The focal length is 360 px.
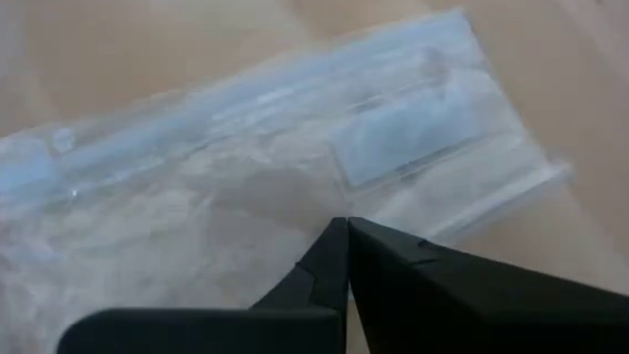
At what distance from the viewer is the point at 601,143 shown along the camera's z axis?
114mm

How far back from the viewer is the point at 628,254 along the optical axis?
0.350ft

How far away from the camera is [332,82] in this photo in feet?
0.389

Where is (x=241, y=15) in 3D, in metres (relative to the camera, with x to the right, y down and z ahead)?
(-0.025, -0.055, 0.121)

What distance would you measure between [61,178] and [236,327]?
0.331ft

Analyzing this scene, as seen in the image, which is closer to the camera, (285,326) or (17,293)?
(285,326)

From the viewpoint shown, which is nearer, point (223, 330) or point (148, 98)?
point (223, 330)

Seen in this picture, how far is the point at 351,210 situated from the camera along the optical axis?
0.113 metres

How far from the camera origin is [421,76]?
0.393 feet

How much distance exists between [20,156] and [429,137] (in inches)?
5.05

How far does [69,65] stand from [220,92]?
5.2 centimetres

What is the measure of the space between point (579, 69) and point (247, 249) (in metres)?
0.123

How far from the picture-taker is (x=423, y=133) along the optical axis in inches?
4.62

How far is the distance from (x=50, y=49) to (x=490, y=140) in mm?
148

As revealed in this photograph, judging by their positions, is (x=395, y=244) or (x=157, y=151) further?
(x=157, y=151)

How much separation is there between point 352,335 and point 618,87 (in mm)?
117

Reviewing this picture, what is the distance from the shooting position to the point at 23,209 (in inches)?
4.16

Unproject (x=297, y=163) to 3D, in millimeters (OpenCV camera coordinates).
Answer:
(-5, -4, 114)

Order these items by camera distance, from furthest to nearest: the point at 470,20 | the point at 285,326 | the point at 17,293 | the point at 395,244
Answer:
the point at 470,20
the point at 17,293
the point at 395,244
the point at 285,326

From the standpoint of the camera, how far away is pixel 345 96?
118 mm

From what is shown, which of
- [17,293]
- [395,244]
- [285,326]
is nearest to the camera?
[285,326]

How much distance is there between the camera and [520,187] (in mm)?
114

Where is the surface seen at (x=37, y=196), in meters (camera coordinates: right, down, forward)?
(-0.083, 0.006, 0.107)
